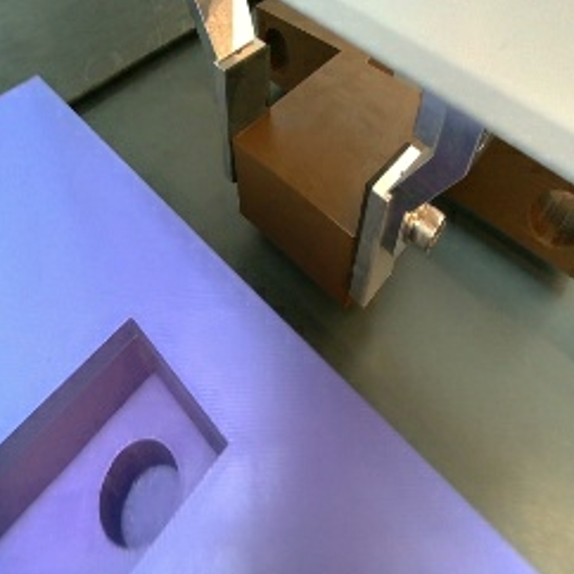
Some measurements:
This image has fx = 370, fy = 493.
How far back from the lens is the surface at (x=169, y=456) (cm)? Format: JSON Answer: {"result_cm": 9.6}
how far is the surface at (x=169, y=456) from the surface at (x=546, y=217) in real life
Give it in cm. Format: JSON Answer: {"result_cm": 16.9}
Kindly provide the distance between the surface at (x=155, y=226) and the surface at (x=39, y=347). Give it in cm. Format: JSON Answer: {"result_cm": 3.5}
